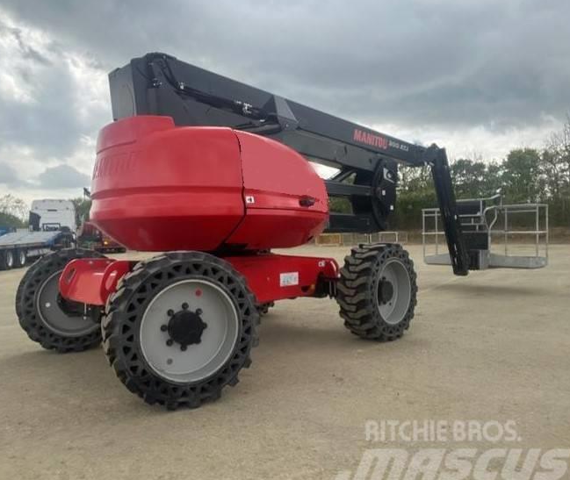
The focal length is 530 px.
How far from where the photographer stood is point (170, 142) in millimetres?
4317

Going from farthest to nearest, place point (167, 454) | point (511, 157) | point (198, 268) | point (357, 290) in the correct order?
point (511, 157), point (357, 290), point (198, 268), point (167, 454)

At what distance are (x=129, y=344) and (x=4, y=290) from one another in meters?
11.2

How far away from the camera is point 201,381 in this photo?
3.84 meters

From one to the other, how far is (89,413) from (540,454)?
116 inches

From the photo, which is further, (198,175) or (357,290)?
(357,290)

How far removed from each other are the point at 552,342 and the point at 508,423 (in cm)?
270

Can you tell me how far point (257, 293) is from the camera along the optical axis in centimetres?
513

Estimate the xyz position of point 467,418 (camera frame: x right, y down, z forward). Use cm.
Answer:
(122, 119, 353)

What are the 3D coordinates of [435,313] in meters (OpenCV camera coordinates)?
(2.20, 1.08, 7.71)

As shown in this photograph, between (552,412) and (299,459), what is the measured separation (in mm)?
1862

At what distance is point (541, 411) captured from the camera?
142 inches

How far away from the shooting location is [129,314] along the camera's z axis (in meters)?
3.59

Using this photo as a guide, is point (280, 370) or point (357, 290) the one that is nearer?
point (280, 370)

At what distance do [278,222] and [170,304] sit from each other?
55.5 inches

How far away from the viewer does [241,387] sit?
4.30 metres

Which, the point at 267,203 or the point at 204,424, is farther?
the point at 267,203

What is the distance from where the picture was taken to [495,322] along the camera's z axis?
22.7 feet

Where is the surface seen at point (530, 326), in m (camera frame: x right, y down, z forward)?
(3.09, 1.09, 6.62)

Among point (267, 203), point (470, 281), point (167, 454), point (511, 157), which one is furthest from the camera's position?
point (511, 157)

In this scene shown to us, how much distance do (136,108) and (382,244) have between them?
122 inches

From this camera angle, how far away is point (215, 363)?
13.1ft

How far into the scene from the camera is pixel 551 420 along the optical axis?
3464mm
